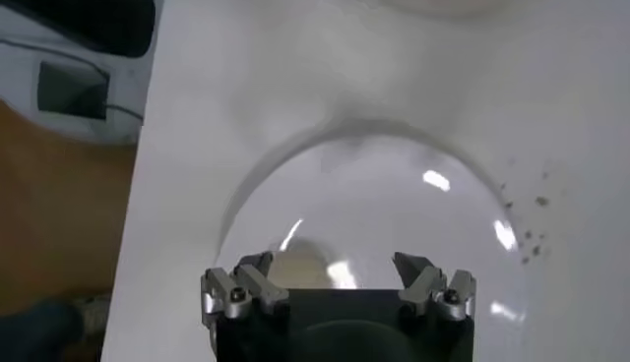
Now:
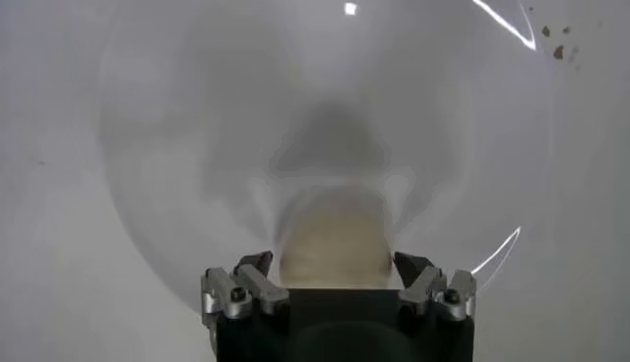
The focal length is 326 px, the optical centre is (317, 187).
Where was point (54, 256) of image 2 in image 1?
[157, 348]
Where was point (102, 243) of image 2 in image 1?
[192, 344]
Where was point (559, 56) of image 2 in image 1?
[537, 251]
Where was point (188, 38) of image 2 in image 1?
[283, 213]
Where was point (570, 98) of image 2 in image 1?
[543, 282]
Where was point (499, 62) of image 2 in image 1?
[492, 255]
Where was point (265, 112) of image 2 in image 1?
[324, 267]
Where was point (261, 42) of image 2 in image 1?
[330, 220]
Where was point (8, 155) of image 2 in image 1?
[144, 272]
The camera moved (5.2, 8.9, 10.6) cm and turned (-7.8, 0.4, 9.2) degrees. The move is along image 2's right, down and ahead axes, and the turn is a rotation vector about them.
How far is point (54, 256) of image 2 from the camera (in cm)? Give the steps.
In image 1: (157, 348)
Lens distortion: small
Without the rotation = (157, 348) rotated by (7.8, -0.4, -9.2) degrees = (187, 318)
Shift in x = 187 - 54 = 133 px
Pixels from centre = 187 - 317 = -130 px
Depth = (focal length * move right - pixels from centre * move ahead) / shift = (326 * 5.2 - (-130) * 10.6) / 133 = (1695.2 - (-1378)) / 133 = 3073.2 / 133 = 23.1 cm
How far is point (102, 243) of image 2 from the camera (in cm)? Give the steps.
In image 1: (192, 344)
Lens distortion: small
Without the rotation = (192, 344) rotated by (7.8, -0.4, -9.2) degrees = (218, 310)
Shift in x = 218 - 102 = 116 px
Pixels from centre = 218 - 317 = -99 px
Depth = (focal length * move right - pixels from centre * move ahead) / shift = (326 * 5.2 - (-99) * 10.6) / 116 = (1695.2 - (-1049.4)) / 116 = 2744.6 / 116 = 23.7 cm
